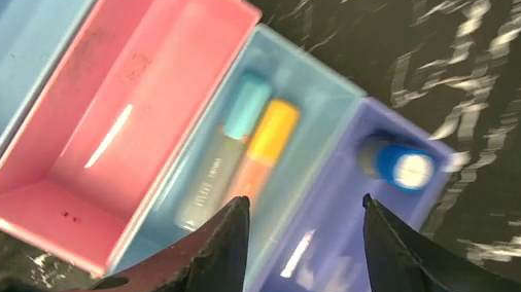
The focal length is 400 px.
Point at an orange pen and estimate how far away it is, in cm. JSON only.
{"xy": [278, 123], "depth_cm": 28.1}
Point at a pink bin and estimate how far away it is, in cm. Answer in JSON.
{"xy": [72, 185], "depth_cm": 27.5}
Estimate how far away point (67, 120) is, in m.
0.251
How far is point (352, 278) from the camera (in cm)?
28.7
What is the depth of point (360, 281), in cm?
27.6
